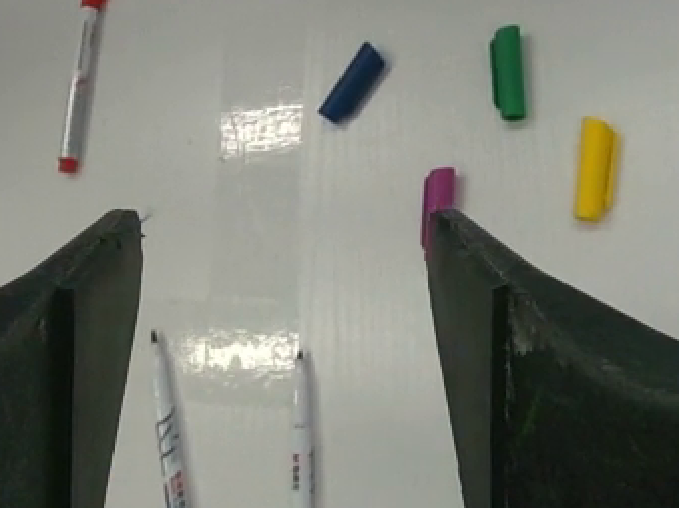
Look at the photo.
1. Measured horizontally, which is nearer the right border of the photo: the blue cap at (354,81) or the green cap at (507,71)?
the green cap
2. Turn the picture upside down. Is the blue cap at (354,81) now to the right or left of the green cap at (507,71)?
right
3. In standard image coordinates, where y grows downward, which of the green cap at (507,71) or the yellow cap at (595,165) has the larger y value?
the yellow cap
